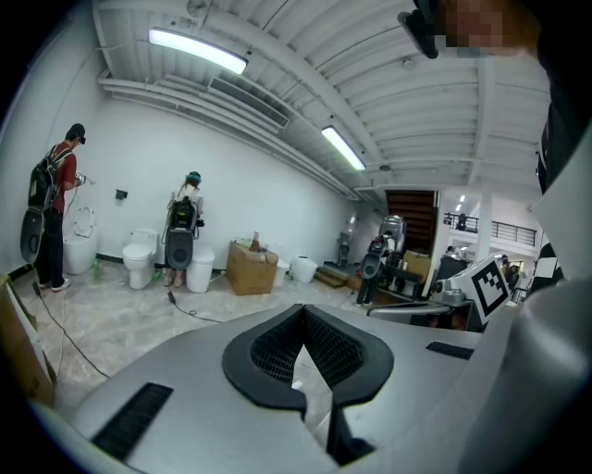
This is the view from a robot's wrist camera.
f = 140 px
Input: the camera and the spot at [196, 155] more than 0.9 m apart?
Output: Yes.
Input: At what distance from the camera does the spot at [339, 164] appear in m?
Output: 3.00 m.
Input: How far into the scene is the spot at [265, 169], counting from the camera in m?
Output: 2.50 m.
